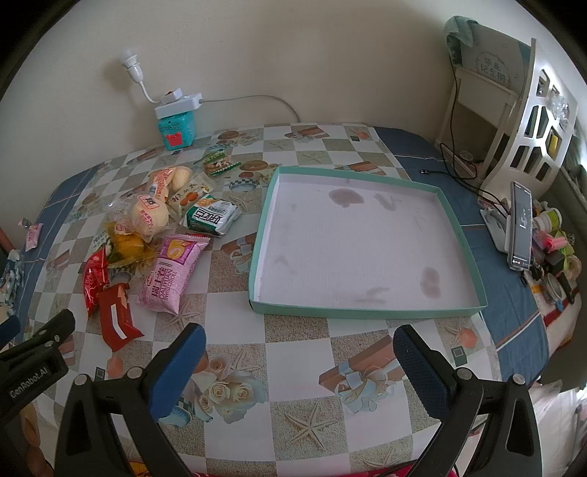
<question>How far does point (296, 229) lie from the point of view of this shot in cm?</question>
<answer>around 30.2cm</answer>
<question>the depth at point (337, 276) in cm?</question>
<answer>around 26.2cm</answer>
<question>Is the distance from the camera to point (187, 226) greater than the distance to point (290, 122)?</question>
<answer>no</answer>
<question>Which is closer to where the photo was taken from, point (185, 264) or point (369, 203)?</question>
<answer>point (185, 264)</answer>
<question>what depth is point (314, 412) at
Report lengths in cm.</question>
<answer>around 17.5cm</answer>
